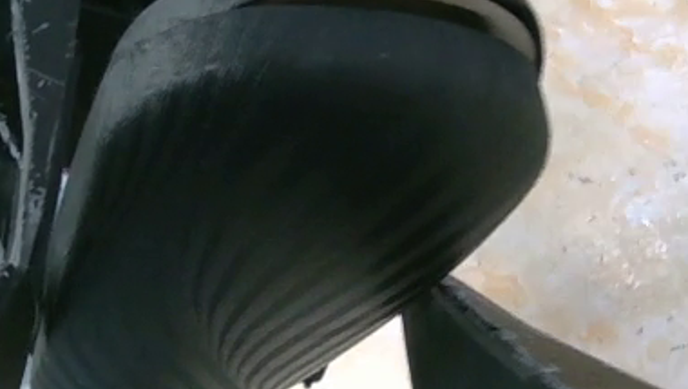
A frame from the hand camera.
Which is further into the scene, the point at [2, 360] or the point at [178, 169]?
Answer: the point at [2, 360]
Which is closest to the camera between the point at [451, 60] and the point at [314, 322]?
Answer: the point at [451, 60]
How much distance separates the camera from the point at [207, 118] in centimeters?
Answer: 8.4 cm
does the point at [372, 265] exceed 5.7 cm in distance from the camera
True or false?
Answer: true
Depth reading at the point at [343, 274] in centimeters?
Answer: 10.7 cm
How far off is the point at [314, 322] from the point at [343, 274] in centimeters?
Answer: 1.6 cm
